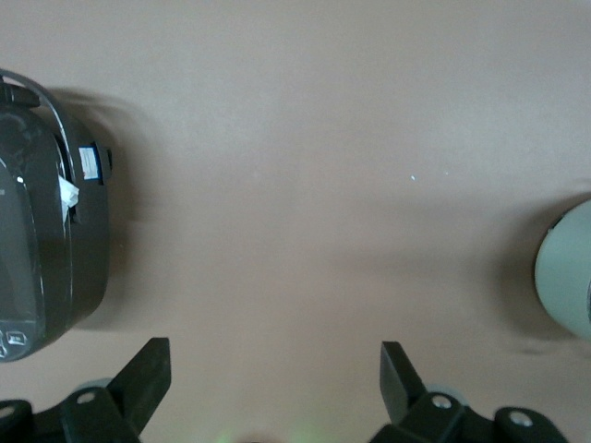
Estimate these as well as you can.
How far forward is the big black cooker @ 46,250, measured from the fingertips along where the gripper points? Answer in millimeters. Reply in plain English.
Looking down the gripper's axis, the fingertips are behind the big black cooker @ 46,250 by 285 mm.
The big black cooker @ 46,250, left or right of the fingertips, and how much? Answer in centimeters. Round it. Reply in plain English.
The left/right displacement of the big black cooker @ 46,250 relative to the tool tip is 31 cm to the left.
